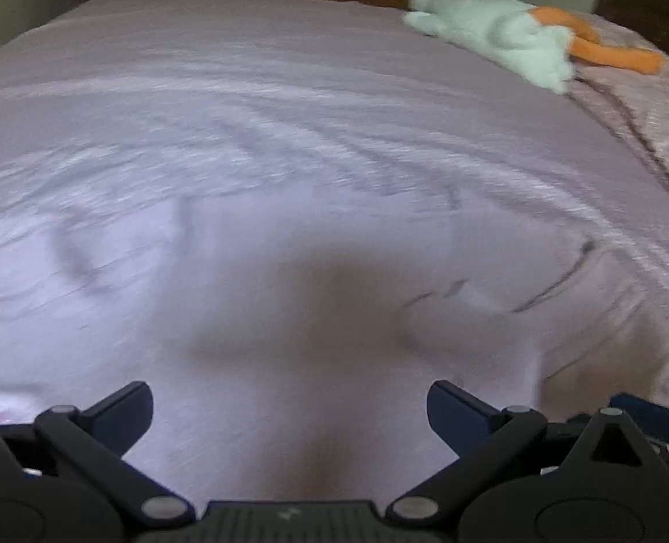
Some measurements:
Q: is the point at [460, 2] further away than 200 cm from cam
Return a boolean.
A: false
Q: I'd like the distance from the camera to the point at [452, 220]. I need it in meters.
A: Roughly 0.387 m.
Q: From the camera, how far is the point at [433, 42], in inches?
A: The point at [433, 42] sits about 37.8 in away.
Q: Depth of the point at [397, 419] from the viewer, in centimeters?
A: The depth is 23.5 cm.
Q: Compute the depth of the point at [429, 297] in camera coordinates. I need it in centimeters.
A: 31.1 cm or so.
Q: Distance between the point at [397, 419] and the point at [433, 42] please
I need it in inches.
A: approx 39.8 in
